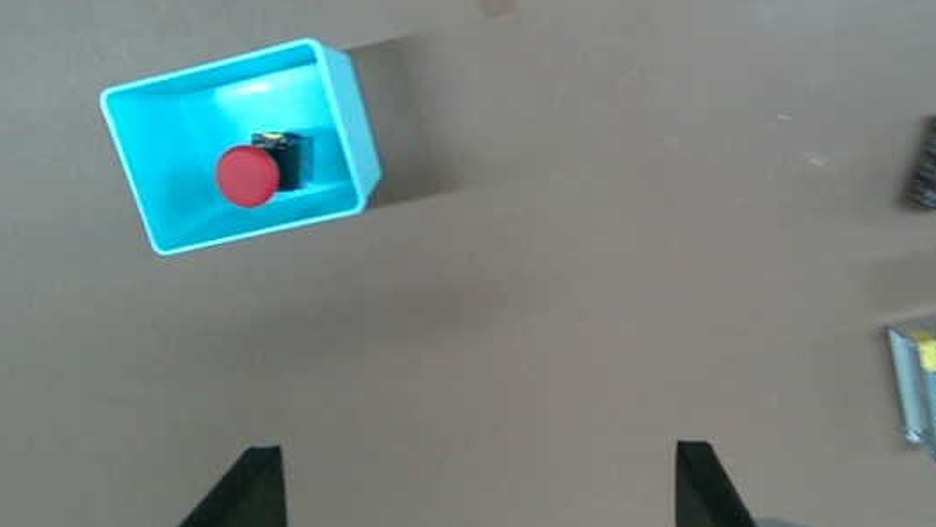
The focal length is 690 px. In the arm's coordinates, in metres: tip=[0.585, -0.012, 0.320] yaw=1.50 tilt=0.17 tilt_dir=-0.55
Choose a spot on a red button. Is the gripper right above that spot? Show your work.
Red button: at (246, 168)
Spot straight below the gripper: (547, 180)
Gap right in the image ≈ -0.177 m
Gap up in the image ≈ 0.026 m
Image right, in the arm's axes = (cos(yaw), sin(yaw)) = (cos(1.50), sin(1.50)) = (0.071, 0.997)
Image up, in the arm's axes = (-sin(yaw), cos(yaw)) = (-0.997, 0.071)
Move = gap right · image right + gap up · image up = -0.177 · (0.071, 0.997) + 0.026 · (-0.997, 0.071) = (-0.038, -0.175) m
Goal = tip + move = (0.585, -0.012) + (-0.038, -0.175) = (0.547, -0.187) m
Length of the move = √((-0.038)² + (-0.175)²) = 0.179 m
Lined up (within 0.02 m)? 0.179 ≥ 0.02, so no
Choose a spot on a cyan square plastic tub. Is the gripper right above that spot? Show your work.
Cyan square plastic tub: at (171, 121)
Spot straight below the gripper: (547, 180)
Gap right in the image ≈ -0.257 m
Gap up in the image ≈ 0.047 m
Image right, in the arm's axes = (cos(yaw), sin(yaw)) = (cos(1.50), sin(1.50)) = (0.071, 0.997)
Image up, in the arm's axes = (-sin(yaw), cos(yaw)) = (-0.997, 0.071)
Move = gap right · image right + gap up · image up = -0.257 · (0.071, 0.997) + 0.047 · (-0.997, 0.071) = (-0.065, -0.253) m
Goal = tip + move = (0.585, -0.012) + (-0.065, -0.253) = (0.520, -0.265) m
Length of the move = √((-0.065)² + (-0.253)²) = 0.261 m
Lined up (within 0.02 m)? 0.261 ≥ 0.02, so no
